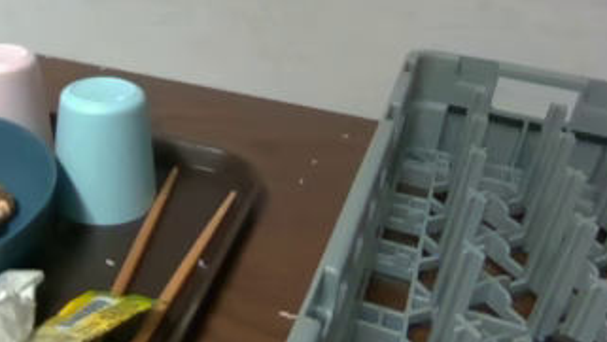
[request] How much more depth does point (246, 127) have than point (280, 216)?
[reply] 12.5 cm
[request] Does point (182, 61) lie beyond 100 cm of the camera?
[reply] nope
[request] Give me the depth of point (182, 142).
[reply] 49.5 cm
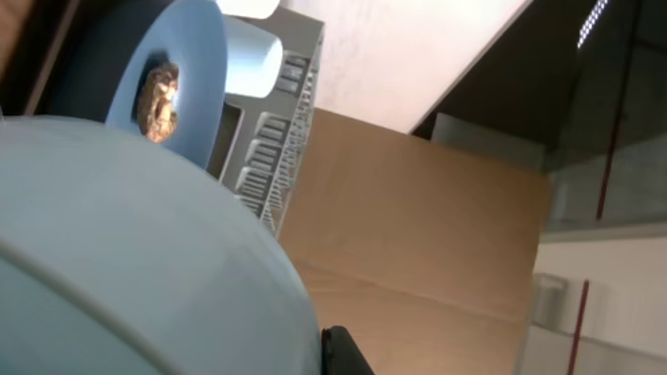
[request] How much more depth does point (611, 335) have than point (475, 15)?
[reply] 226.1 cm
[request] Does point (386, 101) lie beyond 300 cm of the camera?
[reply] nope
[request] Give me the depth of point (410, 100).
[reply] 101.7 cm
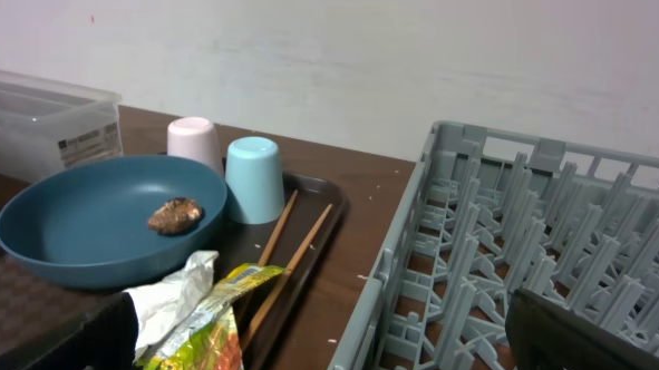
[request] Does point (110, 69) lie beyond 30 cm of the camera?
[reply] yep
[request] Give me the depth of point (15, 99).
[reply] 56.2 cm
